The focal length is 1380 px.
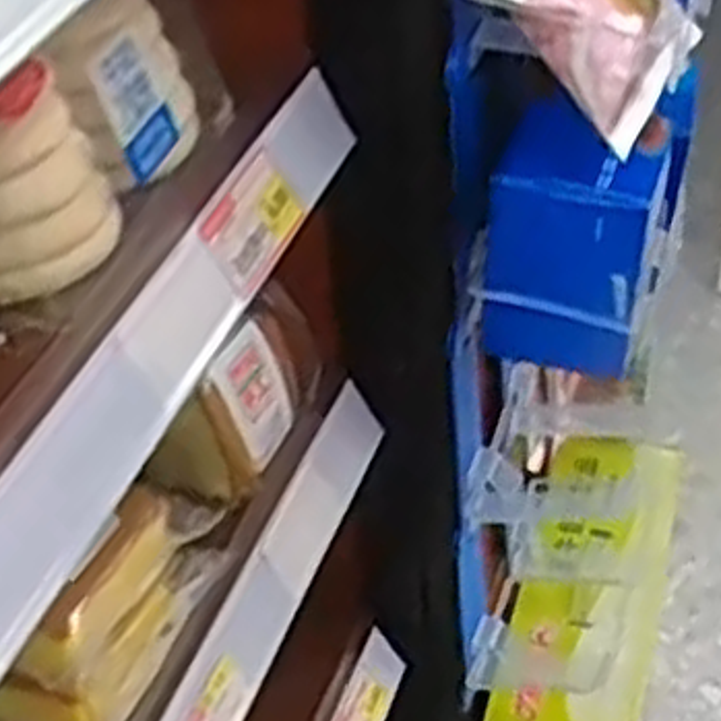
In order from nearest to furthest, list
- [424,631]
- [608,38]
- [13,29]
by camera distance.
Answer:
[13,29] → [608,38] → [424,631]

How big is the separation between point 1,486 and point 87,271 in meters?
0.101

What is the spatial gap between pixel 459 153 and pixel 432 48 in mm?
72

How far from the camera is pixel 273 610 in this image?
717 mm

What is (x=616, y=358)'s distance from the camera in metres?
0.733

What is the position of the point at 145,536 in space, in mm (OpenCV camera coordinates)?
(-95, 78, 620)

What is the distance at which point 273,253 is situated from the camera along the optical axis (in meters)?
0.628

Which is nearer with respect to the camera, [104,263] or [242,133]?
[104,263]

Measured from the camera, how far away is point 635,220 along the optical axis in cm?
67.7

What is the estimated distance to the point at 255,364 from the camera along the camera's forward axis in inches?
28.78

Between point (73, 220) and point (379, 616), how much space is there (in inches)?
20.50

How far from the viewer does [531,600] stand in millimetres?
1107

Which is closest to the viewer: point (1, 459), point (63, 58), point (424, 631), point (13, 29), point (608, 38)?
point (13, 29)

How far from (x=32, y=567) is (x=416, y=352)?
365 mm

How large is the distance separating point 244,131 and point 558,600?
0.580m

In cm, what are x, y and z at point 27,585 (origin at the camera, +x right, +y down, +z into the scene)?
(-11.2, 7.7, 47.5)

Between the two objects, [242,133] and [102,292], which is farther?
[242,133]

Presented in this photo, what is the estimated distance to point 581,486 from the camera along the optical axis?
4.025 ft

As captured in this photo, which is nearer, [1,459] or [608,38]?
[1,459]

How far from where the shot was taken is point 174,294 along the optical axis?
567 millimetres

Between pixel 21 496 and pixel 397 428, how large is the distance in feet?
1.343

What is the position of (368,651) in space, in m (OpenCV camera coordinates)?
(0.006, 0.204, 0.962)

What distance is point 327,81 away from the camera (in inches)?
27.13
